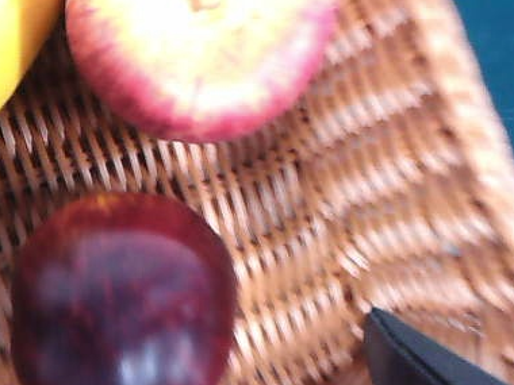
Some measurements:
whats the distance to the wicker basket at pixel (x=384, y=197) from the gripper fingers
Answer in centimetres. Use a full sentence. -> Distance from the claw tips to the wicker basket is estimated at 9.0 cm.
